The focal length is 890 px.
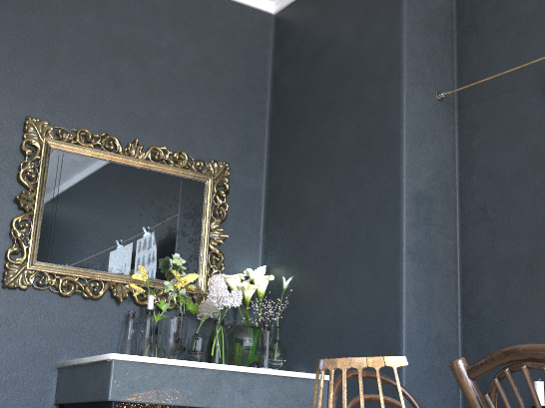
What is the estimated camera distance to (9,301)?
377cm

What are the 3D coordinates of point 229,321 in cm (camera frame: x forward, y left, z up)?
(406, 20, -54)

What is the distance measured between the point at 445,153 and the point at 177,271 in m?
1.35

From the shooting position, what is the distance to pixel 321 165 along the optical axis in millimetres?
4165

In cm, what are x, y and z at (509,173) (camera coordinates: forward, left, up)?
(353, -95, 12)

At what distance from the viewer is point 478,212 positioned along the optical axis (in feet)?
11.9

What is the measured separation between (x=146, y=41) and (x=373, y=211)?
149cm

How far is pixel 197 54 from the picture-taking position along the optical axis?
4.52m

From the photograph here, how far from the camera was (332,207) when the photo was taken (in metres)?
4.02

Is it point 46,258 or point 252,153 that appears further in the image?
point 252,153

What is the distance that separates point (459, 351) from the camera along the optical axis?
3588mm

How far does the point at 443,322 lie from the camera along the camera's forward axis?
11.7 feet

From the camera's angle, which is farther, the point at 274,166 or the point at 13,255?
the point at 274,166

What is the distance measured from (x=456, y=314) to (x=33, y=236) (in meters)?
1.83

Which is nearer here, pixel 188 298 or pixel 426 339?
pixel 426 339

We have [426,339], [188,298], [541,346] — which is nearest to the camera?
[541,346]

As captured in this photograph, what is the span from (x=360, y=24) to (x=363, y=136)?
567 mm

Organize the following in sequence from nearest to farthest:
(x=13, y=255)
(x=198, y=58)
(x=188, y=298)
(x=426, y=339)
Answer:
1. (x=426, y=339)
2. (x=13, y=255)
3. (x=188, y=298)
4. (x=198, y=58)

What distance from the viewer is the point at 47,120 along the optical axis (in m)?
4.02

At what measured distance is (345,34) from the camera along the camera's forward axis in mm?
4193

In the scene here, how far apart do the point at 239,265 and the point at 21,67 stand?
1401 mm

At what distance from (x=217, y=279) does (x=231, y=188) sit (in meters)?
0.75

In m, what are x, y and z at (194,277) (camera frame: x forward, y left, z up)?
(4.09, 0.36, -0.34)
